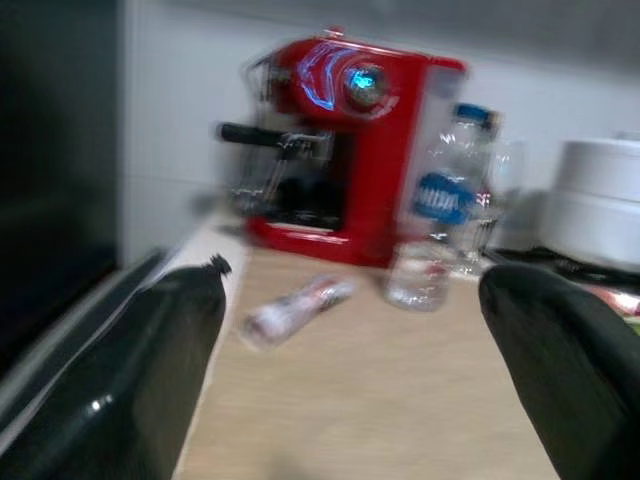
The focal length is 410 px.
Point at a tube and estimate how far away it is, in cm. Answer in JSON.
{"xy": [295, 306], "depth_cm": 34.6}
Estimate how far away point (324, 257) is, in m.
0.530
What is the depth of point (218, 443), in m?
0.216
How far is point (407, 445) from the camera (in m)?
0.236
